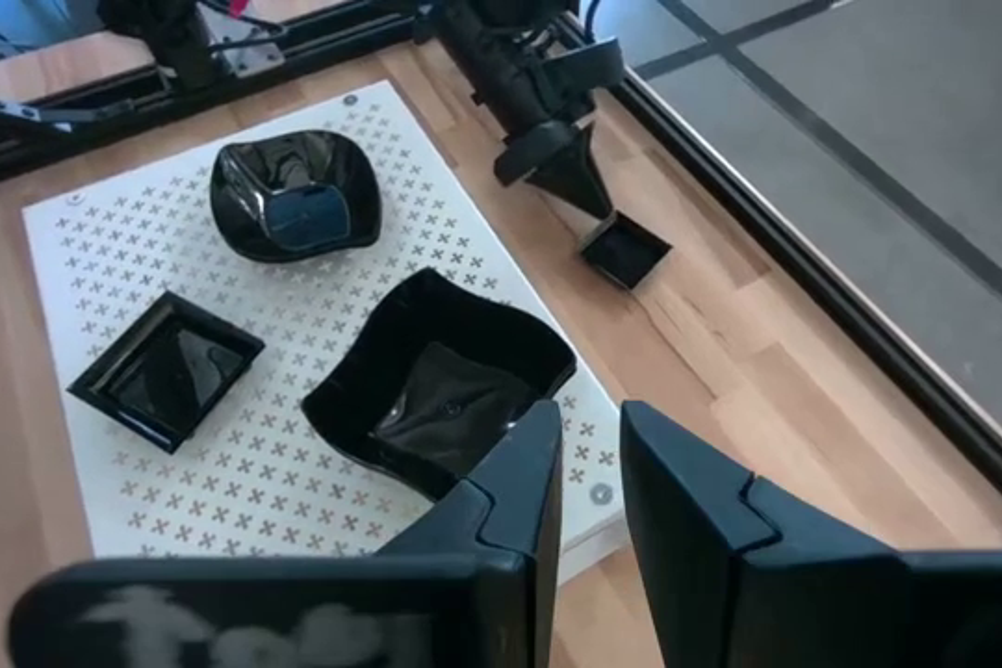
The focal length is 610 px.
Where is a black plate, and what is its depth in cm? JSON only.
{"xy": [154, 383], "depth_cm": 28.0}
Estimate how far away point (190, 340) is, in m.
0.292
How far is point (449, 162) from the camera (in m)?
0.581
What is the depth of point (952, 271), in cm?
156.5
